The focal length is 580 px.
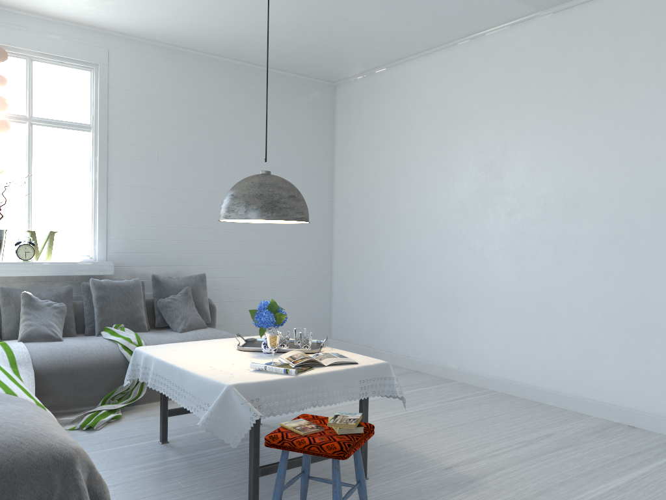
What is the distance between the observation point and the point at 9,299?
530 cm

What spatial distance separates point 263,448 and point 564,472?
6.63 ft

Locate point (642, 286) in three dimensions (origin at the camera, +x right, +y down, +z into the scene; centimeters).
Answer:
(253, 21, 472)

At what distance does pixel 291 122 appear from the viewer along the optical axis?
7.60m

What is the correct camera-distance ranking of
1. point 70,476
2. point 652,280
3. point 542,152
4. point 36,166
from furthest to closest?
point 36,166
point 542,152
point 652,280
point 70,476

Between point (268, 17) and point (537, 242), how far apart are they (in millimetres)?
3258

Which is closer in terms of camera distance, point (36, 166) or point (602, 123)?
point (602, 123)

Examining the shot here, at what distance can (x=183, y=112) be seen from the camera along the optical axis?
6.71 metres

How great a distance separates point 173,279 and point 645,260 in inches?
180

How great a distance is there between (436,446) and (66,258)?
422 centimetres

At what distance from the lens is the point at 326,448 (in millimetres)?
2560

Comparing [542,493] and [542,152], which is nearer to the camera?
[542,493]

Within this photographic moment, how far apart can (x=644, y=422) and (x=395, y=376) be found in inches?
97.6

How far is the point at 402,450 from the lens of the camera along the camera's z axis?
409 cm

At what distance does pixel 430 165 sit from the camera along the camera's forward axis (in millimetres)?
6573

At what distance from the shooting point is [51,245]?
581 centimetres

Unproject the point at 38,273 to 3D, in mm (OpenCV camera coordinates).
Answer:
(-2847, 122, 5567)

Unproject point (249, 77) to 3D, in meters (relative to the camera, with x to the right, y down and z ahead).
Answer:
(-1.04, -2.29, 7.21)

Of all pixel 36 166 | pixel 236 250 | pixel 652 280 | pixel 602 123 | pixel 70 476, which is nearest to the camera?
pixel 70 476

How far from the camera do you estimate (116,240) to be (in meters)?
6.29

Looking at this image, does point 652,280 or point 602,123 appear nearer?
point 652,280

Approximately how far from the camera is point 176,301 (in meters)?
6.05

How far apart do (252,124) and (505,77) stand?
10.2 ft
